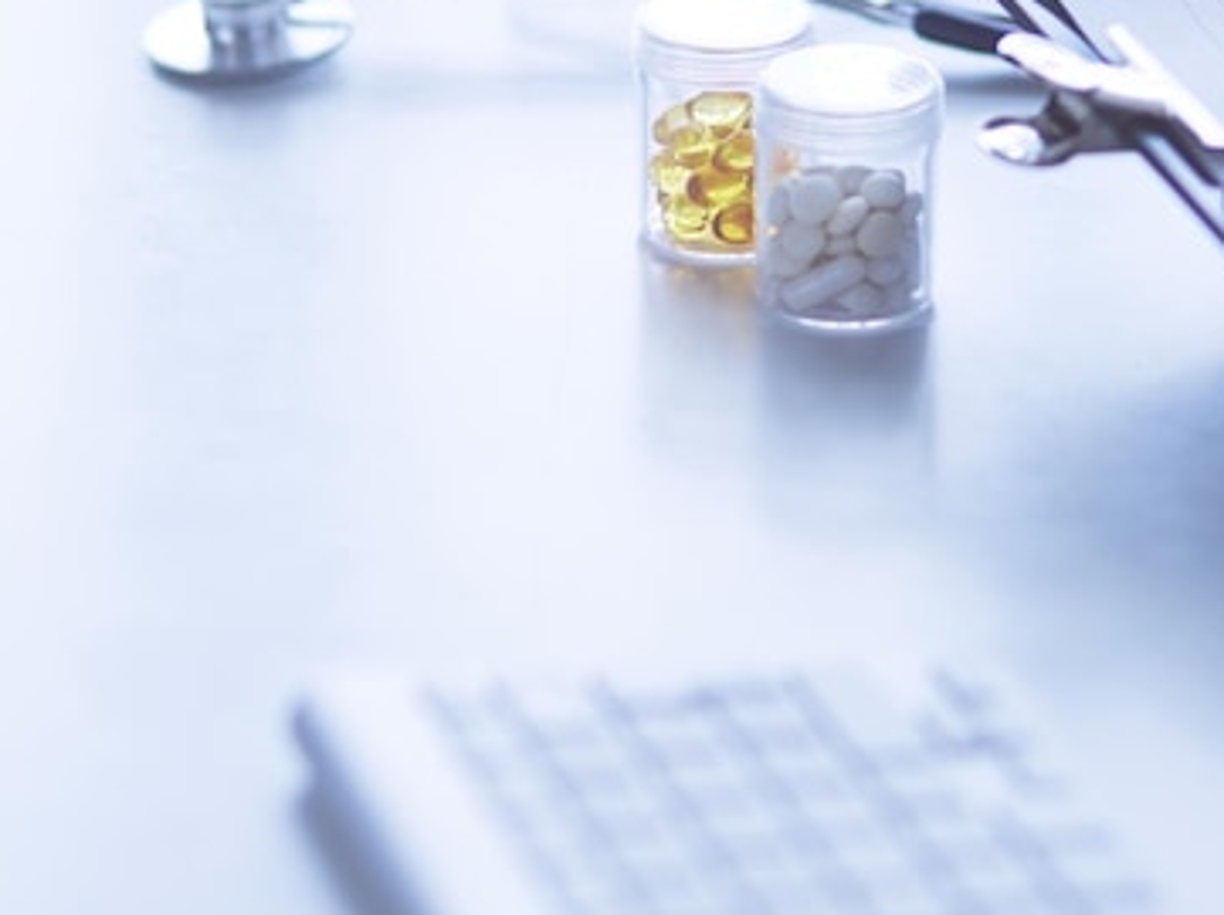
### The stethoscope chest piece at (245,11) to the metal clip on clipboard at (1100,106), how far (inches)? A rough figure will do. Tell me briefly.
Roughly 9 in.

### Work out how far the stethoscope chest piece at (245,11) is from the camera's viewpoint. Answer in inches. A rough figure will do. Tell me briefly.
The depth is 42 in.

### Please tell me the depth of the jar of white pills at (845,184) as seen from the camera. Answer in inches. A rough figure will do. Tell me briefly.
37 in or so.

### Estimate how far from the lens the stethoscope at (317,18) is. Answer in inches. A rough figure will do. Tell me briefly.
Its depth is about 42 in.

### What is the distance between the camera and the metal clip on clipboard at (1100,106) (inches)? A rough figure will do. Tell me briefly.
36 in, roughly.

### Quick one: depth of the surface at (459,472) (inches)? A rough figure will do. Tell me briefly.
35 in from the camera.

